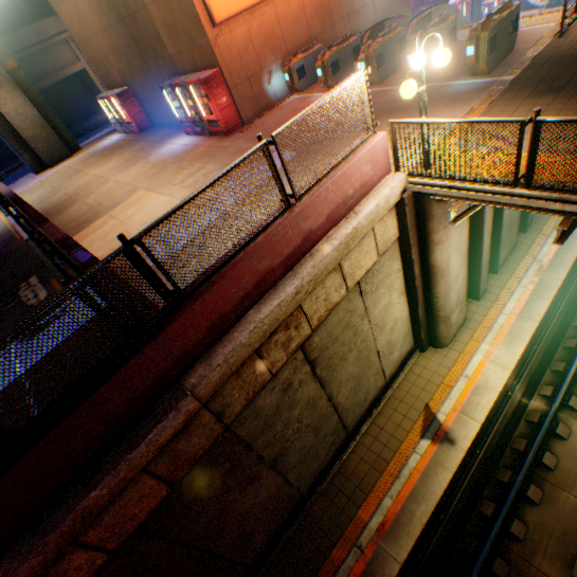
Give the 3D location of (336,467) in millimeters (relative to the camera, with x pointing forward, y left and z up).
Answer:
(9481, -1375, -5133)

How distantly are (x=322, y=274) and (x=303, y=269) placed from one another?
0.41m

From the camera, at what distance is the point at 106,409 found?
15.1 feet

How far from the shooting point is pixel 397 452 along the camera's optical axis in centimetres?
918

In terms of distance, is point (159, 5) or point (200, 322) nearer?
point (200, 322)

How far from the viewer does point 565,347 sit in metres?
10.7

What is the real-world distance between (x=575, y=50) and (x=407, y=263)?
6.89 metres

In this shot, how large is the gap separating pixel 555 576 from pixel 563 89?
11.0 m

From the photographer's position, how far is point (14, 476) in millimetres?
4065

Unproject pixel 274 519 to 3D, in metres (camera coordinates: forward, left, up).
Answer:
(8.30, 0.33, -5.79)

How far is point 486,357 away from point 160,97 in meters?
17.8

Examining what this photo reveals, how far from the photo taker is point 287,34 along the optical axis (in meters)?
13.6

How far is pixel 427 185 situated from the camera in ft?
23.1

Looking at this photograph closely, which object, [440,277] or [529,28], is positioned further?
[529,28]

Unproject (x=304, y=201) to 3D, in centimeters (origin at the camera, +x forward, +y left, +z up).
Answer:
(599, -29, 151)

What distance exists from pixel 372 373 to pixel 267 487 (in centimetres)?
405

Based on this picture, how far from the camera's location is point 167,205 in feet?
34.7

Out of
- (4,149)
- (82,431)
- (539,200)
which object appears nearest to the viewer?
(82,431)

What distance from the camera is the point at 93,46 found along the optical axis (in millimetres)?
17778

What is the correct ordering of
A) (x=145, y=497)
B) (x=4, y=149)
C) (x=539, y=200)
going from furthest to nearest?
1. (x=4, y=149)
2. (x=539, y=200)
3. (x=145, y=497)

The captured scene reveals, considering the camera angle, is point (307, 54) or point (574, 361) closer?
point (574, 361)

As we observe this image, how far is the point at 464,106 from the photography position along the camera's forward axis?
8.51 m

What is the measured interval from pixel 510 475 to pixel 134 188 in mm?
15099
